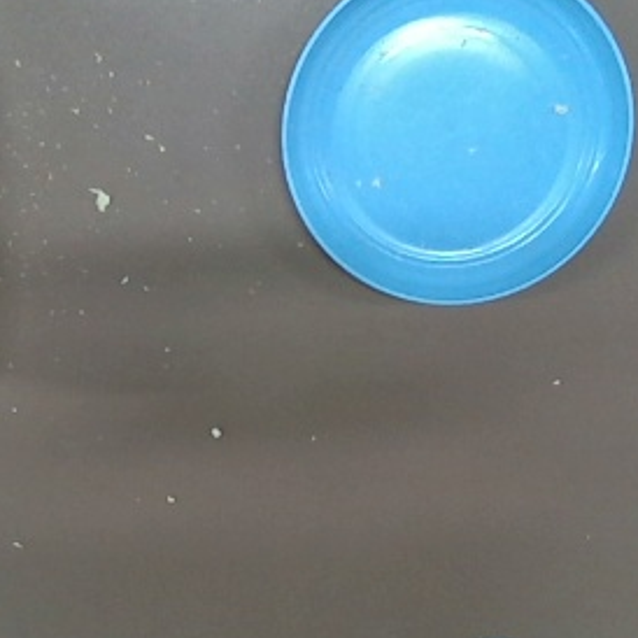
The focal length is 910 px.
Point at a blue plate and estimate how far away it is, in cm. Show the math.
Location: (457, 105)
Edges: (282, 128), (632, 128)
Apparent size = 632 − 282 = 350 px
Physical size ≈ 19.8 cm
Depth = focal length × physical size ÷ apparent size = 910 × 19.8 ÷ 350 = 51.5 cm
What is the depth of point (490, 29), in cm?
50.8
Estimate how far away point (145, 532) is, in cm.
61.8
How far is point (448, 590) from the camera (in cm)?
62.3
